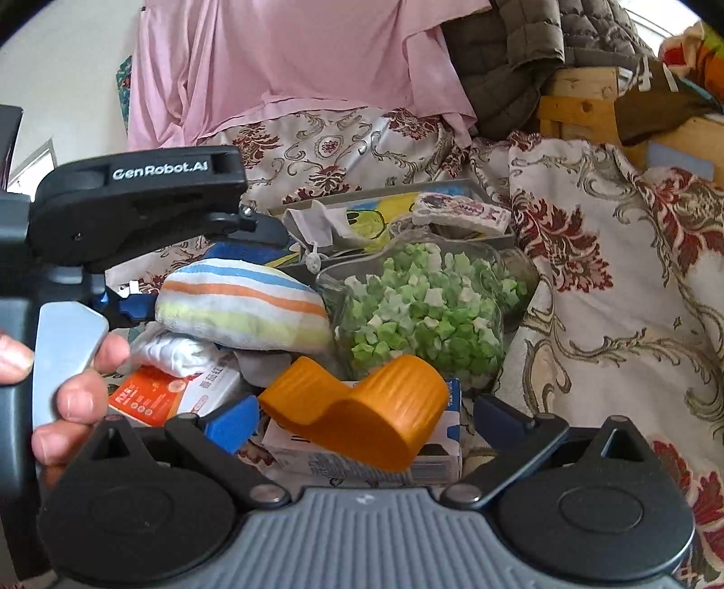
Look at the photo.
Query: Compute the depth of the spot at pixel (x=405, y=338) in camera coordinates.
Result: Approx. 21.5cm.
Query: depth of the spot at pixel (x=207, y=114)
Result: Approx. 86.6cm.
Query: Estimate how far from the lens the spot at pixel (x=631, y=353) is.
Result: Approx. 19.2cm.
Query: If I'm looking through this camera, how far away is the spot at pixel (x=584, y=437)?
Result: Approx. 7.3cm.
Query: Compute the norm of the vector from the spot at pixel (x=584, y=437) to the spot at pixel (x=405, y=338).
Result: Approx. 14.7cm.
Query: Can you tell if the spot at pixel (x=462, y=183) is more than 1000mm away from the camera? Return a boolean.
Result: False
